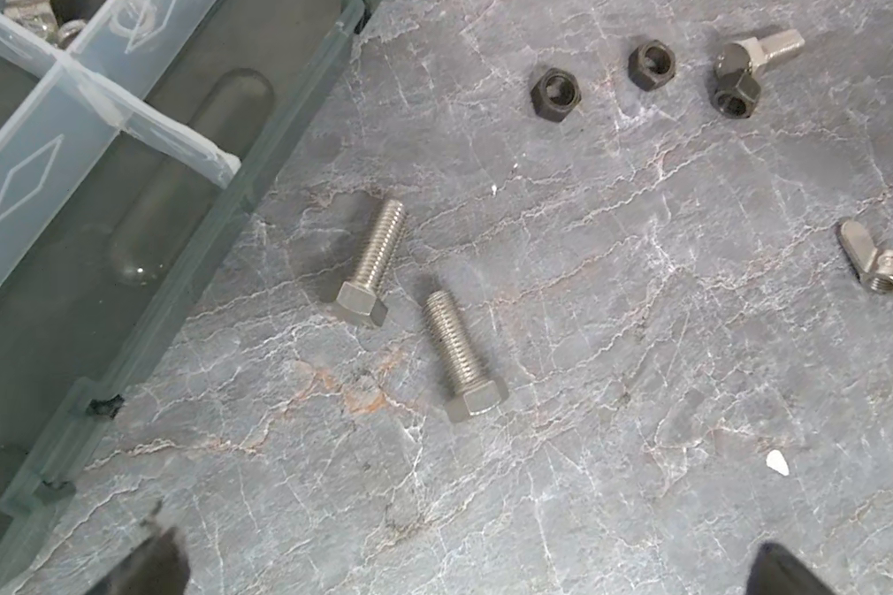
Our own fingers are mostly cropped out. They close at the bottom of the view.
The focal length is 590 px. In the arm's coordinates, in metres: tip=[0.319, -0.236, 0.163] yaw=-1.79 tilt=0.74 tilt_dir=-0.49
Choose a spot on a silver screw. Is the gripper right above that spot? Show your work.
Silver screw: pixel (477, 388)
Spot straight below the gripper: (366, 457)
Gap right in the image ≈ 0.040 m
Gap up in the image ≈ 0.025 m
Image right, in the arm's axes = (cos(yaw), sin(yaw)) = (cos(-1.79), sin(-1.79)) = (-0.217, -0.976)
Image up, in the arm's axes = (-sin(yaw), cos(yaw)) = (0.976, -0.217)
Move = gap right × image right + gap up × image up = 0.040 × (-0.217, -0.976) + 0.025 × (0.976, -0.217) = (0.016, -0.044) m
New position = tip + move = (0.319, -0.236) + (0.016, -0.044) = (0.335, -0.280) m
Distance to move = √(0.016² + (-0.044)²) = 0.047 m
Lined up (within 0.02 m)? 0.047 ≥ 0.02, so no
